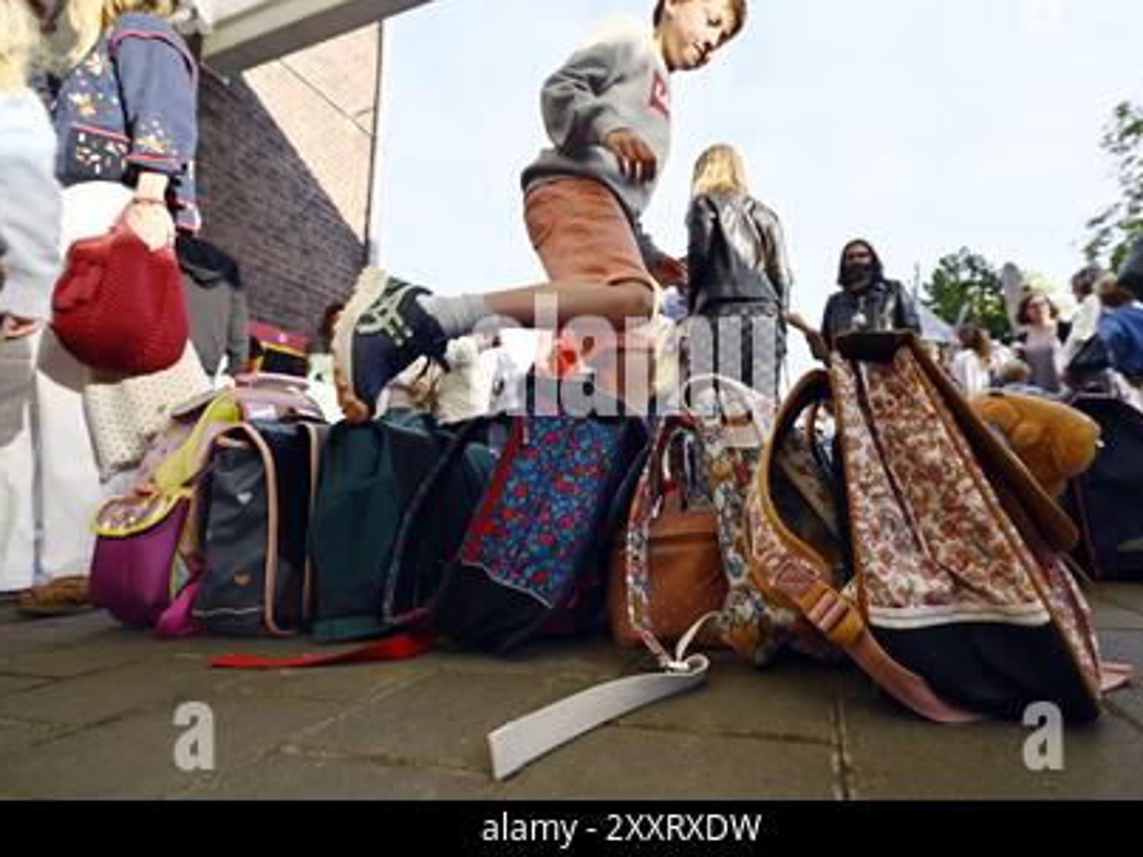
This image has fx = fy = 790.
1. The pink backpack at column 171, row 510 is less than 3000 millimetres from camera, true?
Yes
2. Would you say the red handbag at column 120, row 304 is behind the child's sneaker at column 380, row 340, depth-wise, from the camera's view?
Yes
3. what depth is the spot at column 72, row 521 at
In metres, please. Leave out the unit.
1.434
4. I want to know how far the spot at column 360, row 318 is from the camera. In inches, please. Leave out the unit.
43.2
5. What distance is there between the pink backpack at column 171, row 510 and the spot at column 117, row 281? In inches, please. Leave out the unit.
16.2
